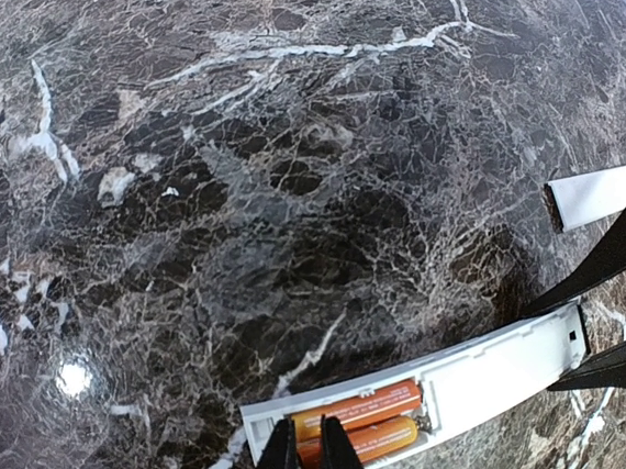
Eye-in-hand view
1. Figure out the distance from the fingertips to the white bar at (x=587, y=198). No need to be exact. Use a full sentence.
Distance from the claw tips to the white bar at (x=587, y=198) is estimated at 20 cm.
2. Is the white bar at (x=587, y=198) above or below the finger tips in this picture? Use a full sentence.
In the picture, the white bar at (x=587, y=198) is above the finger tips.
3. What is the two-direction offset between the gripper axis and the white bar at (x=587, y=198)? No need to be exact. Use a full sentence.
To line the gripper up with the white bar at (x=587, y=198) in its own frame, it should move 17 cm right and 3 cm up.
